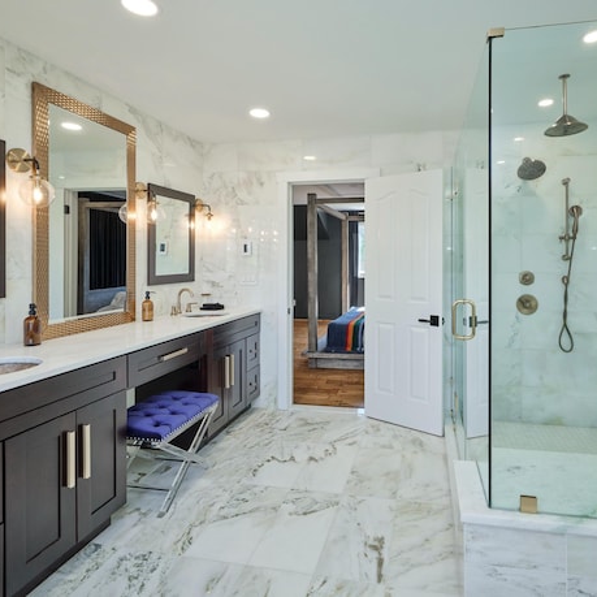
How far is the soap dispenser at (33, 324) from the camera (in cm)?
225.0
